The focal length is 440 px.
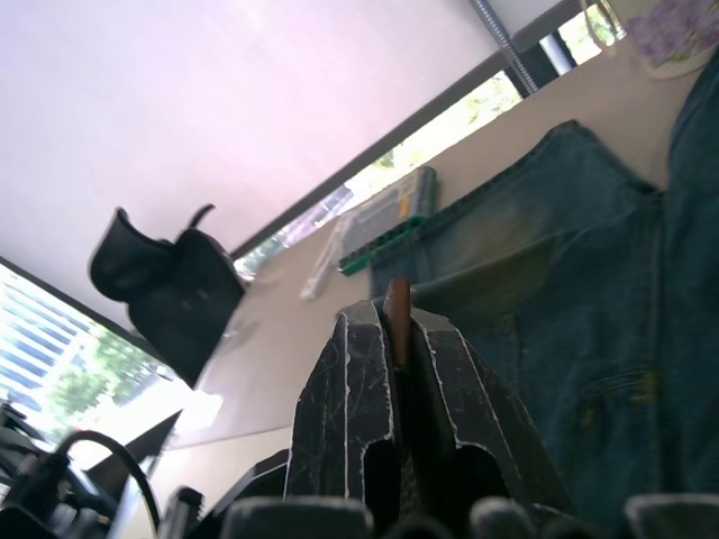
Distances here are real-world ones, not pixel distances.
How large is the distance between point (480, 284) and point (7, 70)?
1.12 metres

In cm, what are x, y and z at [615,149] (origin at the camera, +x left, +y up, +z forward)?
(-21.3, 9.9, 36.9)

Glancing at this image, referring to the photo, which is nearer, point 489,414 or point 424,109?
point 489,414

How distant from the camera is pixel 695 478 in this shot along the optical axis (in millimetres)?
184

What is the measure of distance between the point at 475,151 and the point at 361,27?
324 millimetres

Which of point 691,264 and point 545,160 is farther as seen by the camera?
point 545,160

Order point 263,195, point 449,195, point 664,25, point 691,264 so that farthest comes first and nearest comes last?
1. point 263,195
2. point 449,195
3. point 664,25
4. point 691,264

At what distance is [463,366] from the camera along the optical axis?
0.07 m

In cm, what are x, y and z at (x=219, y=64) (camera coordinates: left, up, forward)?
(27.5, 38.9, 83.9)

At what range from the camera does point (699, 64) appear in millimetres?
352

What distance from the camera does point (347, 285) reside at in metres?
0.58

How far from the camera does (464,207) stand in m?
0.49

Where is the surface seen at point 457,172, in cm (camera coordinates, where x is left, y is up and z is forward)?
(-12.2, 12.2, 56.8)

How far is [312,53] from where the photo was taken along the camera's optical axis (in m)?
0.78

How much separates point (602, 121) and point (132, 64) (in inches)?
34.35

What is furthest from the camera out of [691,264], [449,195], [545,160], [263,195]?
[263,195]

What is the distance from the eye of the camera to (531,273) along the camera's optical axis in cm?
33.5

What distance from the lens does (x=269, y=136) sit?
2.916 feet

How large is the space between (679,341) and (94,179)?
3.948 ft

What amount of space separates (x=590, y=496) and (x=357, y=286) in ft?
1.24

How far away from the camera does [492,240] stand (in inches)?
15.98

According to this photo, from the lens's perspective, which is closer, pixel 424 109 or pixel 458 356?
pixel 458 356

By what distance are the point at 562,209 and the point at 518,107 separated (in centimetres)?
26.3
